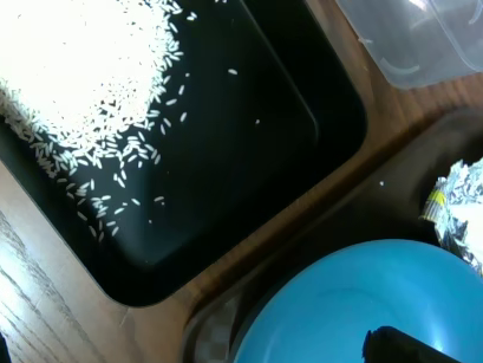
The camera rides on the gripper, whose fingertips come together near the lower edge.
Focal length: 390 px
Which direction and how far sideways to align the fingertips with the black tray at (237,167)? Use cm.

For the black tray at (237,167): 3.5 cm right.

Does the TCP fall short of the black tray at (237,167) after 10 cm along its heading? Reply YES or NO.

YES

